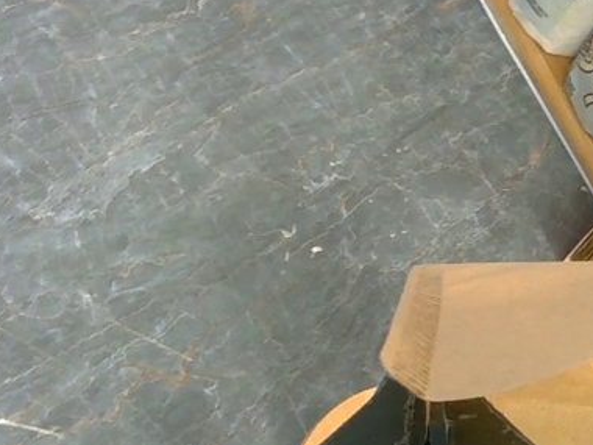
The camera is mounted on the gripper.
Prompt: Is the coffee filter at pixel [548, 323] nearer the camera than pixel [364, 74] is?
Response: yes

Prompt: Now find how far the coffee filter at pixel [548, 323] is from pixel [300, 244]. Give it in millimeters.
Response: 410 mm

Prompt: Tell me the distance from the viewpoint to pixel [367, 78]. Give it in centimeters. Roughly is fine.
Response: 59 cm

